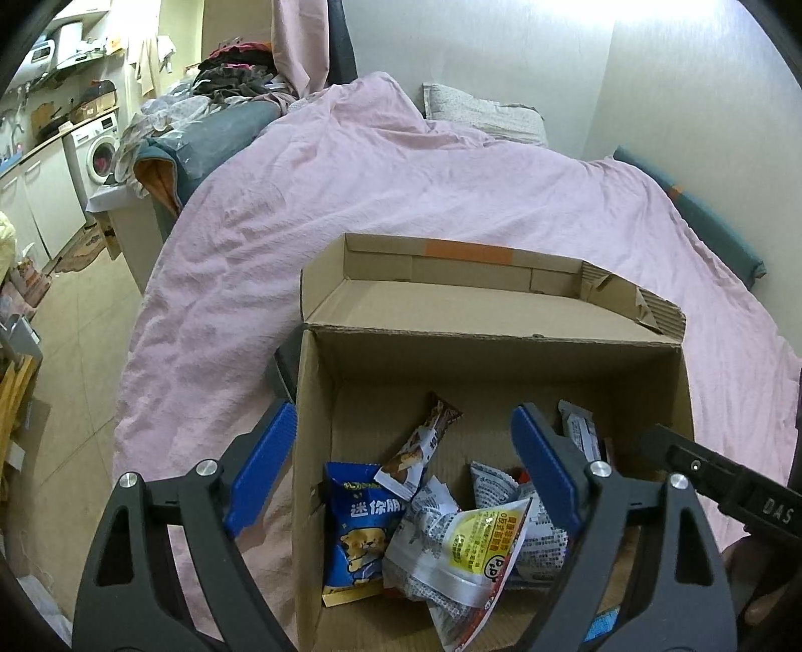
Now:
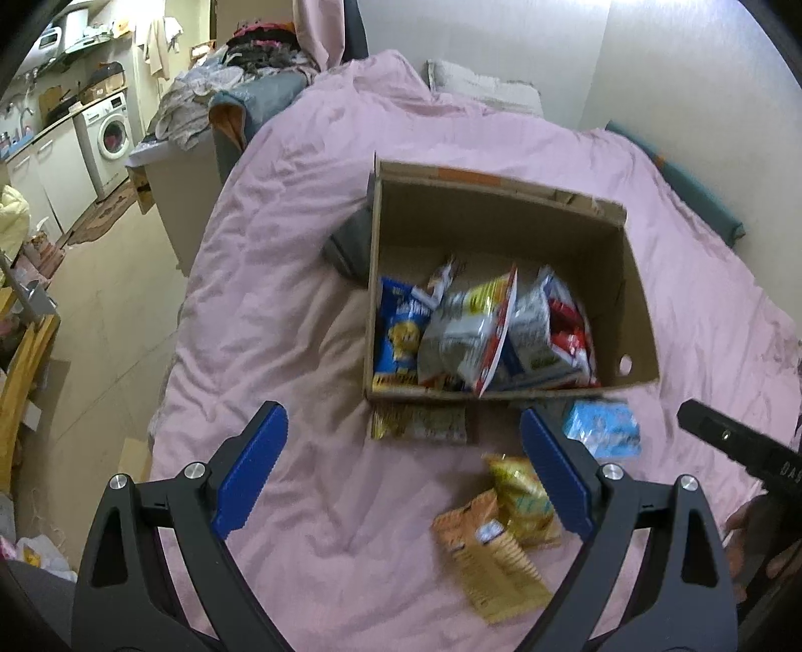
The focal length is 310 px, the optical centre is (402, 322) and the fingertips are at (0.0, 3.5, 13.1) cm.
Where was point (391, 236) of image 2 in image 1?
[349, 378]
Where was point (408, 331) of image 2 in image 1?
[368, 539]
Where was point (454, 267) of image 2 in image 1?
[440, 426]
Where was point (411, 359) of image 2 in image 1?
[374, 562]
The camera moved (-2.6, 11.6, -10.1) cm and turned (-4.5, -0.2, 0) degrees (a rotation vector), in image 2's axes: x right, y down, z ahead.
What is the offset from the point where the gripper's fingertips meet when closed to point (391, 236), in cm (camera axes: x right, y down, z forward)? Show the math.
Same point in image 1: (349, 378)
Lens distortion: small
Corrected for the turn = (349, 378) rotated by (4.5, 0.2, 0) degrees = (351, 353)
Disparity in y = 353 - 236 = 117 px
Pixels from centre = 353 - 322 = 31 px
Depth = (focal length * move down - pixels from centre * move ahead) / disparity = (310 * 11.6 - 31 * (-10.1)) / 117 = (3596 - (-313.1)) / 117 = 3909.1 / 117 = 33.4 cm
Right of the camera = (x - centre x) * depth / focal length = (391 - 402) * 33.4 / 310 = -1.2 cm
Down from the camera = (y - centre y) * depth / focal length = (236 - 322) * 33.4 / 310 = -9.3 cm
From the fingertips = (right, down, depth) - fingertips = (-1.2, -9.3, 33.4) - (0.0, 3.5, 13.1) = (-1.2, -12.8, 20.3) cm
Would the fingertips close on that exact spot? no
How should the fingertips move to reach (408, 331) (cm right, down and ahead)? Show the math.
Same point in image 1: (368, 539)
Lens distortion: too large to triangulate
Estimated depth ~ 27.1 cm
Right of the camera = (x - centre x) * depth / focal length = (408 - 402) * 27.1 / 310 = 0.5 cm
Down from the camera = (y - centre y) * depth / focal length = (331 - 322) * 27.1 / 310 = 0.8 cm
From the fingertips = (right, down, depth) - fingertips = (0.5, 0.8, 27.1) - (0.0, 3.5, 13.1) = (0.5, -2.7, 14.0) cm
Would the fingertips close on that exact spot? no
